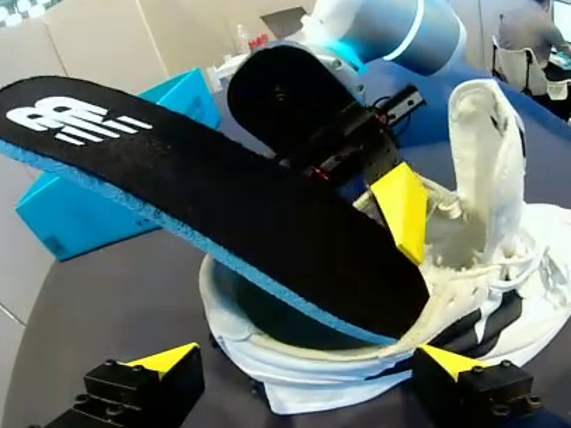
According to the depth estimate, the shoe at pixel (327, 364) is 121 millimetres from the camera.
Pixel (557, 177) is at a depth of 247 millimetres.
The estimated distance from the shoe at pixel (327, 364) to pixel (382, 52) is 290 millimetres.
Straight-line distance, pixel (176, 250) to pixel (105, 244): 169 millimetres.
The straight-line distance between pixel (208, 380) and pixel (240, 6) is 2377 millimetres.
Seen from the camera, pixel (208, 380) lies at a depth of 209 millimetres.
